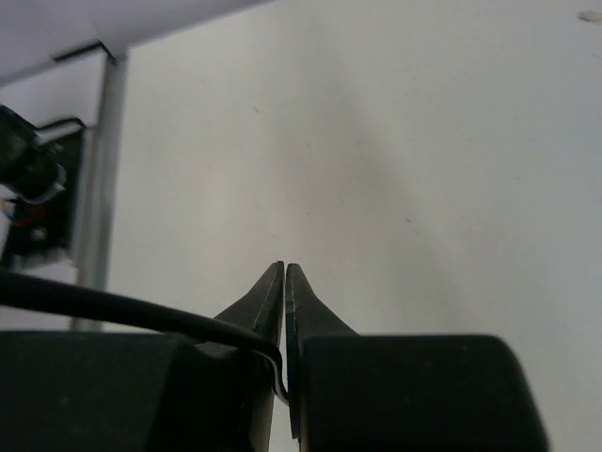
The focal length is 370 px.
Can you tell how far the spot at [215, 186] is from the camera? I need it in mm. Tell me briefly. Around 457mm.
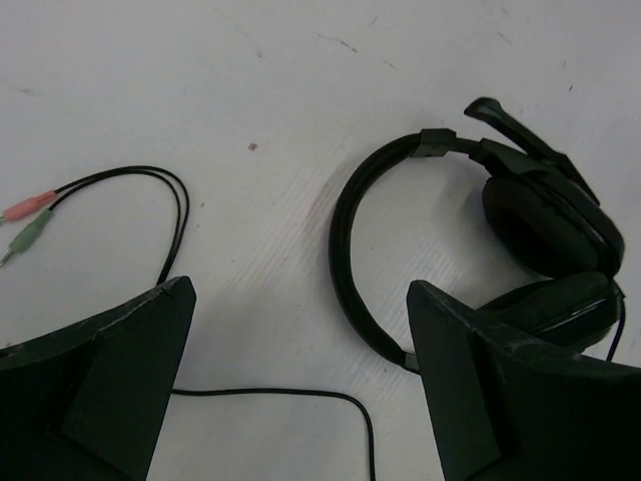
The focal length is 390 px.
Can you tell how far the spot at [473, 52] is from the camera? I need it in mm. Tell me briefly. Around 314mm.
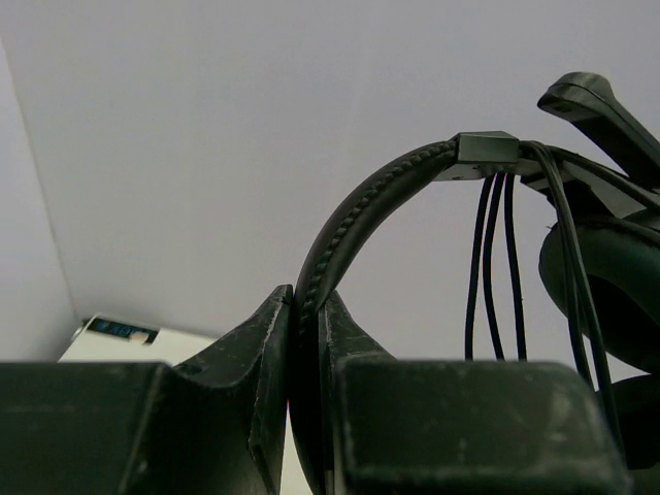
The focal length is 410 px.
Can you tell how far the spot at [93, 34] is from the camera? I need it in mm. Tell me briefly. Around 421mm.
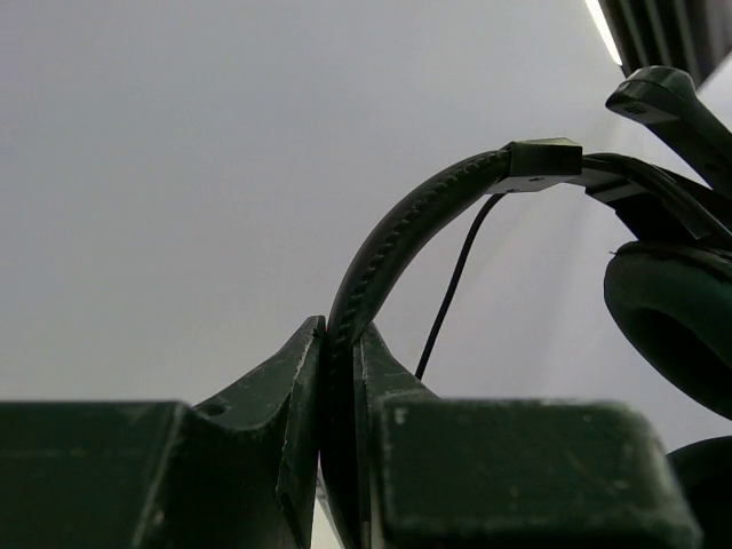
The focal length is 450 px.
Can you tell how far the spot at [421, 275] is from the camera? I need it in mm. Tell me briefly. Around 781mm.
